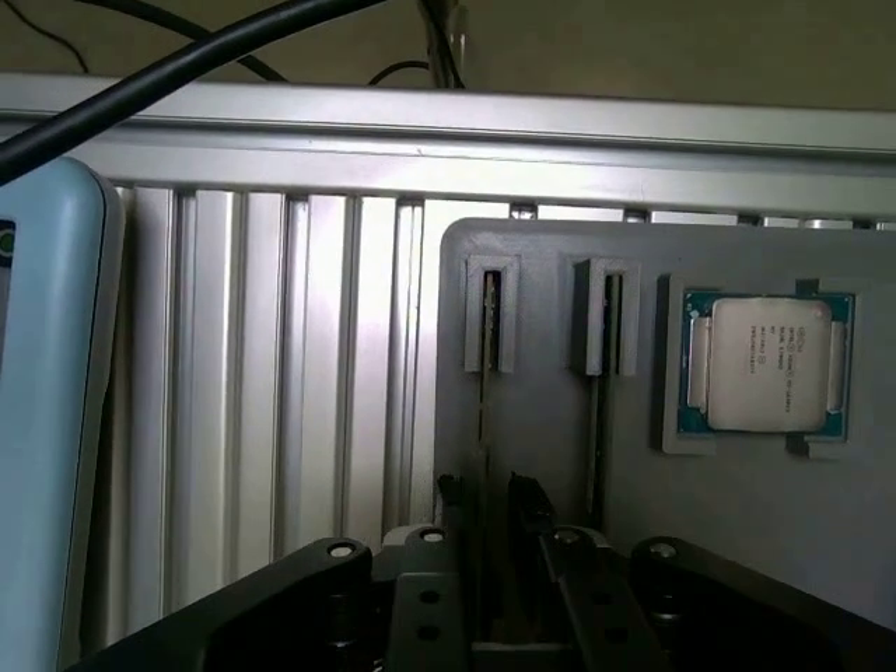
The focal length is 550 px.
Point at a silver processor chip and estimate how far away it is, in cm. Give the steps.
Position in the image: (769, 364)
Edge pixels: (761, 432), (768, 297)
Size in pixels = sqrt((768 - 761)^2 + (432 - 297)^2) = 135 px
Physical size: about 4.2 cm
Depth = focal length * physical size / size in pixels = 550 * 4.2 / 135 = 17.1 cm
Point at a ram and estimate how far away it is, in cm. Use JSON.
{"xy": [486, 349], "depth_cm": 15.9}
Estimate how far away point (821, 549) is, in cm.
18.6
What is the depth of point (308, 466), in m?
0.197
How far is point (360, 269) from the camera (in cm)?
19.4
